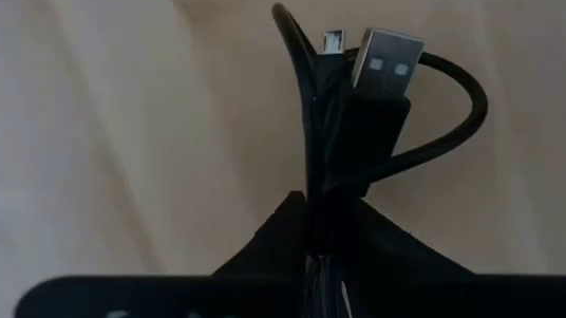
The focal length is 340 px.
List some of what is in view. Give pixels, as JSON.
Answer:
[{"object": "black USB-C cable", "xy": [350, 118]}]

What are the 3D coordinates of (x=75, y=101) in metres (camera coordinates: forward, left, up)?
(0.139, 0.083, 0.023)

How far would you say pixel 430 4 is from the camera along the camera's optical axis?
0.373 feet

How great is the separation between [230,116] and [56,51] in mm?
74

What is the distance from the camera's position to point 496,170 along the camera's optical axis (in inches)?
4.83

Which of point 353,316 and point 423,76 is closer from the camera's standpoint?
point 353,316

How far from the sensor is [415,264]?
0.207 ft

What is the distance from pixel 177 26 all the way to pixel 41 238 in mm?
113

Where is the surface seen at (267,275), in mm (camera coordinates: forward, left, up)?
(59, 3, -20)

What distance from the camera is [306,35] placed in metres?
0.121

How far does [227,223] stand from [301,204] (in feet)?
0.185

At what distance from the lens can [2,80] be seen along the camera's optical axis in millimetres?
141

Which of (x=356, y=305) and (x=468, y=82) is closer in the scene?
(x=356, y=305)

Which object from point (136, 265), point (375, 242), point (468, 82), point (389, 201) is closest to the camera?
point (375, 242)

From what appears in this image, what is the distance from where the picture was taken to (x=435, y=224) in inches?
5.13

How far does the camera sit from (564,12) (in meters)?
0.109

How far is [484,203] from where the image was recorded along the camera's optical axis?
12.6 centimetres

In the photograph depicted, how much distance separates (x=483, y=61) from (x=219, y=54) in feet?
0.309
